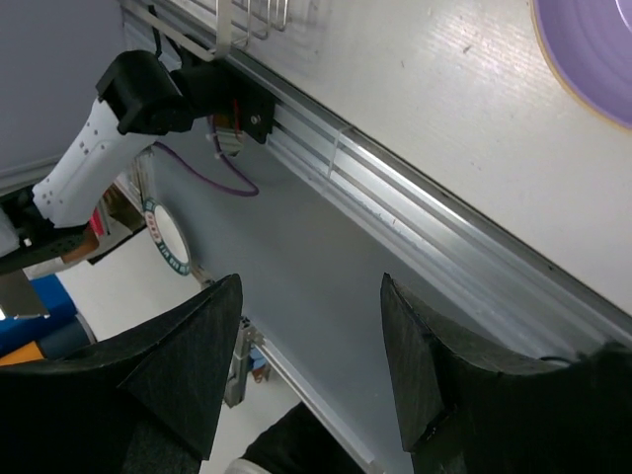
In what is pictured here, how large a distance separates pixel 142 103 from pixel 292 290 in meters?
0.352

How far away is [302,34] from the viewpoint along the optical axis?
15.60 inches

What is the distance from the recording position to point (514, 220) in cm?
31.7

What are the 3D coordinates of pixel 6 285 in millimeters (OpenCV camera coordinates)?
(-685, 110, 826)

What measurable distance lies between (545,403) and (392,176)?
357 millimetres

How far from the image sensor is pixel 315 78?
1.344ft

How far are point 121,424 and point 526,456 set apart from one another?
0.195 feet

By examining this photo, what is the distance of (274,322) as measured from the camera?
737mm

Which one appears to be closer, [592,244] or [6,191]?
[592,244]

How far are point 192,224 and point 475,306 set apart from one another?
0.631m

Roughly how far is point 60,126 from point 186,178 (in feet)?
0.759

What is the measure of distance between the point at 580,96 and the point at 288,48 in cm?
29.6

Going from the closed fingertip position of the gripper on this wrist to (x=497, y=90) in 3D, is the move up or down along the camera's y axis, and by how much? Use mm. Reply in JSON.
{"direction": "up", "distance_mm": 126}

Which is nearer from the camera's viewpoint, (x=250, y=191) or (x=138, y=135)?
(x=138, y=135)

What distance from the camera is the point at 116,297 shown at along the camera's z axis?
2460 millimetres

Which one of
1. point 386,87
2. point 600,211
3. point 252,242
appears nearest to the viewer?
point 600,211

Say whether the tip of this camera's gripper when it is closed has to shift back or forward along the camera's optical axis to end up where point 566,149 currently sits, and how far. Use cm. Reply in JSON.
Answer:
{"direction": "forward", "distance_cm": 12.0}

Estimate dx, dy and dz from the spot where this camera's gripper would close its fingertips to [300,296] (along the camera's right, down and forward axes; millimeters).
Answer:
(-32, 80, 472)

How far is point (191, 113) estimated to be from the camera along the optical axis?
0.463 meters

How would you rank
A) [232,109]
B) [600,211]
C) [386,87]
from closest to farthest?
[600,211] < [386,87] < [232,109]

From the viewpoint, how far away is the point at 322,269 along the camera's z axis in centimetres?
54.6

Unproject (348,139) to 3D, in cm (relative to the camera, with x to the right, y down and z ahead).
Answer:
(2.6, -10.1, 41.0)

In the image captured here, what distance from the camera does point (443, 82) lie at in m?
0.312

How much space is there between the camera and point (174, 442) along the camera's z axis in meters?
0.083

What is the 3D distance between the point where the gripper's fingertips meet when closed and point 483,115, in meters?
0.229

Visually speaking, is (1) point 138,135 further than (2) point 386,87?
Yes

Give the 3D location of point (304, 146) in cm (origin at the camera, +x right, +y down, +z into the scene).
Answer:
(-2.3, -10.6, 46.4)
